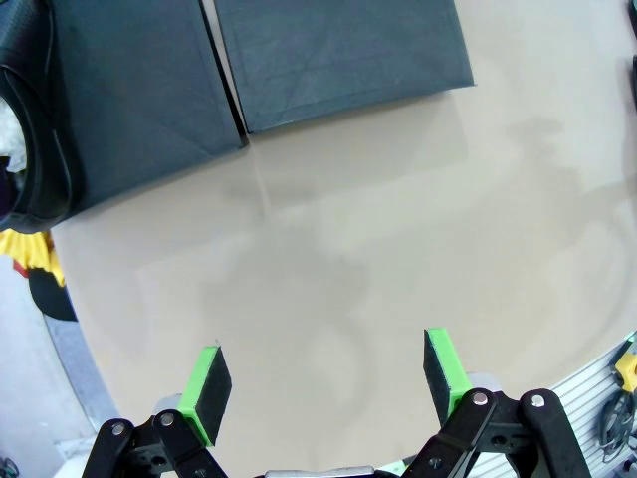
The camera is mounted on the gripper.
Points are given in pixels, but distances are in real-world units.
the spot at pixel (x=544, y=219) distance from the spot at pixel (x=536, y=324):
0.128 m
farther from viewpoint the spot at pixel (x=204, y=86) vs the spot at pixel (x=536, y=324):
the spot at pixel (x=536, y=324)
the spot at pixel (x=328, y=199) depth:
0.354 m
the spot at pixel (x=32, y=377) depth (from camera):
1.173 m
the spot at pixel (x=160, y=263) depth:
0.344 m
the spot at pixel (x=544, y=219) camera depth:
0.375 m
